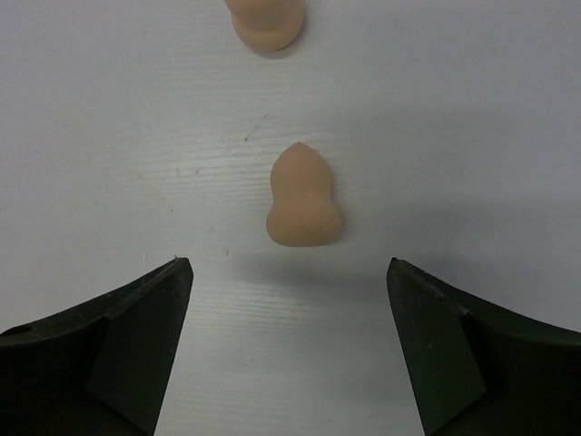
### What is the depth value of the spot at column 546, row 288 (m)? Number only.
0.195

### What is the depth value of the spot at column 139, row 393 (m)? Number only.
0.100

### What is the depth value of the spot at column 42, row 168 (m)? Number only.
0.225

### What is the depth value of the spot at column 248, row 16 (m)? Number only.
0.174

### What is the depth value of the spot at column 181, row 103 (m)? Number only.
0.213

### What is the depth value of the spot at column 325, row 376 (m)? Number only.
0.211

